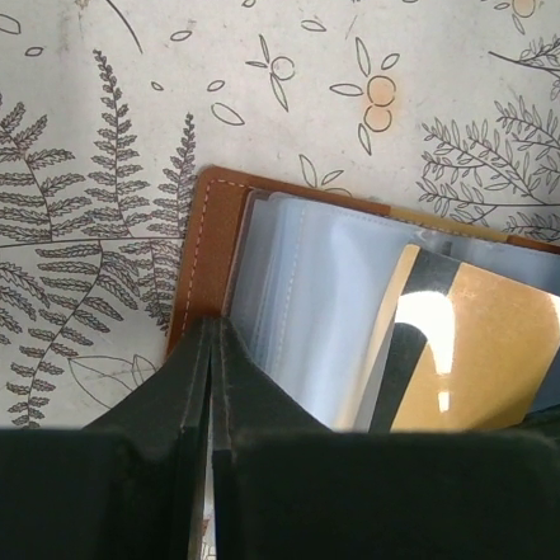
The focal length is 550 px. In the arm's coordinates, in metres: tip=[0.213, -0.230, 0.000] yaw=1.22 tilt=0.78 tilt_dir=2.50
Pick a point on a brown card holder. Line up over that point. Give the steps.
Brown card holder: pixel (224, 188)
Going straight down, the gripper lands at: (208, 324)
Error right in the image ~ 0.005 m
Error up in the image ~ 0.038 m
Image right, in the arm's axes = (cos(yaw), sin(yaw)) = (cos(1.22), sin(1.22)) = (0.344, 0.939)
Image up, in the arm's axes = (-sin(yaw), cos(yaw)) = (-0.939, 0.344)
Move = error right * image right + error up * image up = 0.005 * (0.344, 0.939) + 0.038 * (-0.939, 0.344) = (-0.034, 0.018) m
New position = tip + move = (0.213, -0.230) + (-0.034, 0.018) = (0.179, -0.212) m
Distance to move = sqrt((-0.034)**2 + 0.018**2) = 0.038 m
Already lined up (within 0.02 m)? 0.038 >= 0.02, so no
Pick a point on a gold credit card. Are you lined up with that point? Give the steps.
Gold credit card: pixel (470, 328)
Going straight down, the gripper lands at: (208, 324)
Error right in the image ~ 0.073 m
Error up in the image ~ -0.001 m
Image right, in the arm's axes = (cos(yaw), sin(yaw)) = (cos(1.22), sin(1.22)) = (0.344, 0.939)
Image up, in the arm's axes = (-sin(yaw), cos(yaw)) = (-0.939, 0.344)
Move = error right * image right + error up * image up = 0.073 * (0.344, 0.939) + (-0.001) * (-0.939, 0.344) = (0.026, 0.068) m
New position = tip + move = (0.213, -0.230) + (0.026, 0.068) = (0.239, -0.162) m
Distance to move = sqrt(0.026**2 + 0.068**2) = 0.073 m
Lined up (within 0.02 m)? 0.073 >= 0.02, so no
